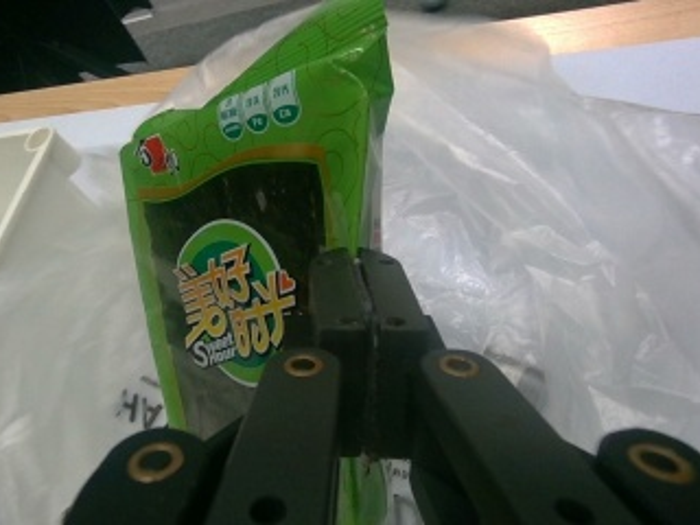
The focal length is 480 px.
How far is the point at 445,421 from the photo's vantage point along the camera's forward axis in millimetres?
64

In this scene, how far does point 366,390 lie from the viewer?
81 millimetres

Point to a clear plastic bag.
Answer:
[561, 217]

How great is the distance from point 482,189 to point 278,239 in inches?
5.85

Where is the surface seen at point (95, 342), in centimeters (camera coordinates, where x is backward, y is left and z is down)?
(-26.1, 14.6, 4.6)

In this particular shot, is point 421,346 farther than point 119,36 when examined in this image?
No

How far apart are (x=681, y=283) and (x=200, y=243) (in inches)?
7.65

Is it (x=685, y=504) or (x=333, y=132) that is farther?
(x=333, y=132)

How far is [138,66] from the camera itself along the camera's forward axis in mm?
1317

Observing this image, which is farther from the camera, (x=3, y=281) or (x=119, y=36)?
(x=119, y=36)

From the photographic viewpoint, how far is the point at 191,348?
15.3 cm

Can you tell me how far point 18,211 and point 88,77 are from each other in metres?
1.302

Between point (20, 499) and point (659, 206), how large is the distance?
0.351 m

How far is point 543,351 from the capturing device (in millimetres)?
205

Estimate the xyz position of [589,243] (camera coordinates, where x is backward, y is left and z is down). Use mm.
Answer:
(-213, -102, -8)

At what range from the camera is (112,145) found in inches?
13.90

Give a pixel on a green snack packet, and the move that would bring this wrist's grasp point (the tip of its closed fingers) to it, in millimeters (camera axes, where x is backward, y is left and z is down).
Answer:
[257,230], offset (-14, 25, -15)

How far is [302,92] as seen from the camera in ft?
0.351

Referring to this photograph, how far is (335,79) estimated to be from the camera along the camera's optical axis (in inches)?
4.00
